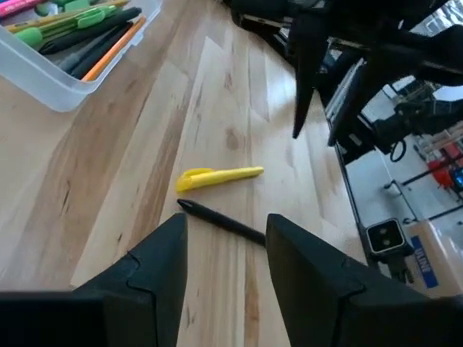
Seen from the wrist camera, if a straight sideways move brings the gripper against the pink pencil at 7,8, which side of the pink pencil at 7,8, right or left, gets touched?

right

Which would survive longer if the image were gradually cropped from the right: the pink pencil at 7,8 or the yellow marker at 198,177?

the pink pencil

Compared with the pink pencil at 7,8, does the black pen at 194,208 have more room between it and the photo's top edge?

yes

